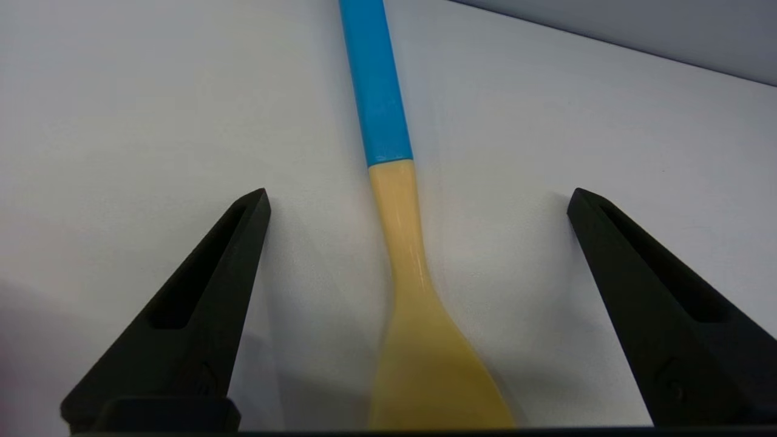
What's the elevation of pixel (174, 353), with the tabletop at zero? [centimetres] 5.1cm
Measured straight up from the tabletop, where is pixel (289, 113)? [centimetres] 0.0cm
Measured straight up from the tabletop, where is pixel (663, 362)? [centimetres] 4.3cm
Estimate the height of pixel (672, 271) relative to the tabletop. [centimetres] 4.1cm
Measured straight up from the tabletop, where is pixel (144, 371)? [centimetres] 5.4cm
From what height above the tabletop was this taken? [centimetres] 12.3cm
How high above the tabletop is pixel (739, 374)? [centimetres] 5.8cm
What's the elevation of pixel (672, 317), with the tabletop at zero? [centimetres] 4.7cm
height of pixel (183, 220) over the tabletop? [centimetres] 0.0cm
